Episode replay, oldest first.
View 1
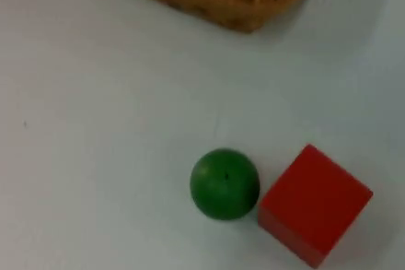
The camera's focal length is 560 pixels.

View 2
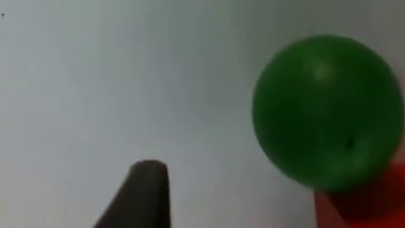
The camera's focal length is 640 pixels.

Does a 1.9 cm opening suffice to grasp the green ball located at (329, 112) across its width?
Nope
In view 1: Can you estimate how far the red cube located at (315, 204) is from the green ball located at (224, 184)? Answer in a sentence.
Measured point to point, the green ball located at (224, 184) and the red cube located at (315, 204) are 5.5 cm apart.
